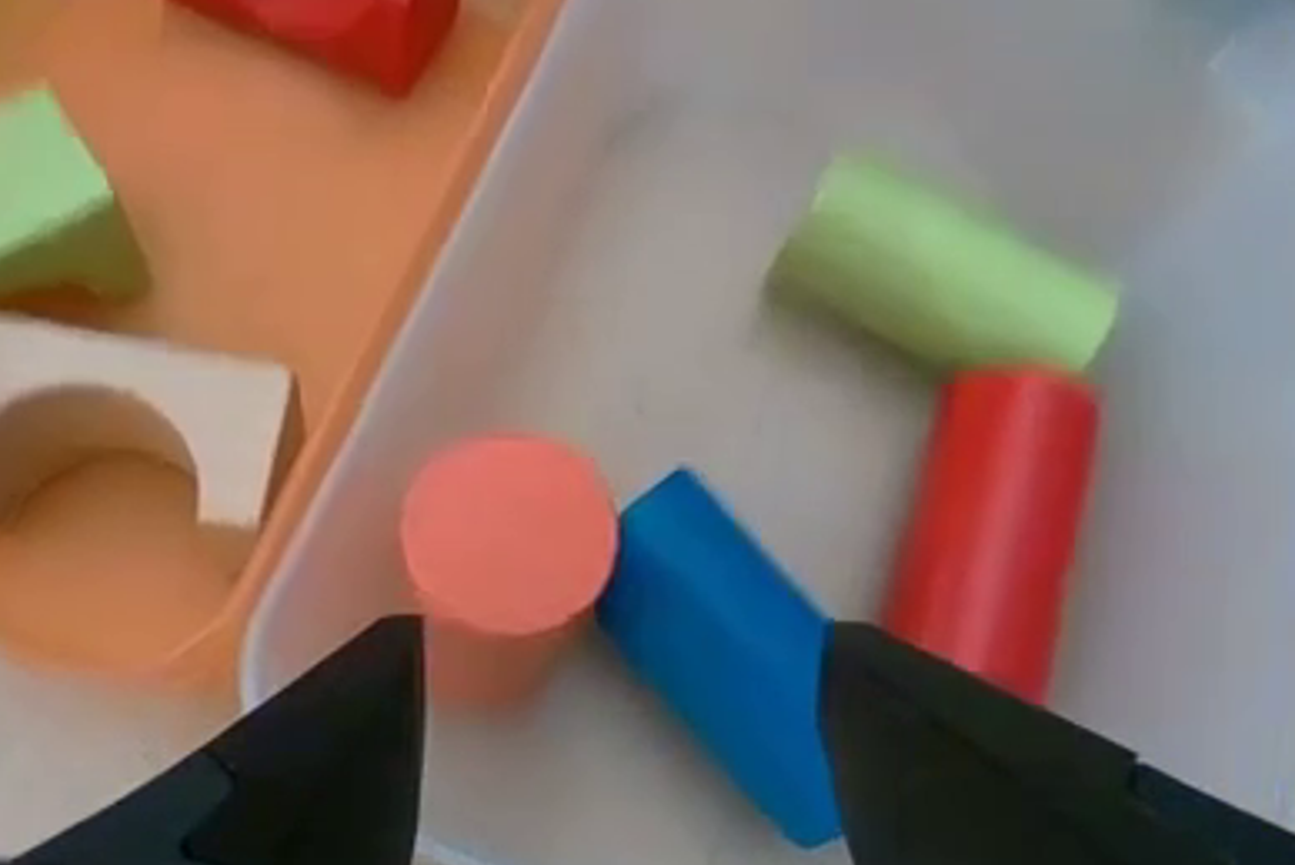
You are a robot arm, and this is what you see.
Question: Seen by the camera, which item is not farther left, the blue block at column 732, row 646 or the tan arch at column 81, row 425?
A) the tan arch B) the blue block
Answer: B

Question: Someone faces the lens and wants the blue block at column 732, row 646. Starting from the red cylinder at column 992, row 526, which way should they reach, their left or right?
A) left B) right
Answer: B

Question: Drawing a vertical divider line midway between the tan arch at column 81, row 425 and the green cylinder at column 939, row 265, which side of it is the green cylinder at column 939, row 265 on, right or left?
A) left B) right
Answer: B

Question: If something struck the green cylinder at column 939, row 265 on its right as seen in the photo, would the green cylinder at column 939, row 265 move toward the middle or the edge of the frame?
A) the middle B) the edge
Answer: A

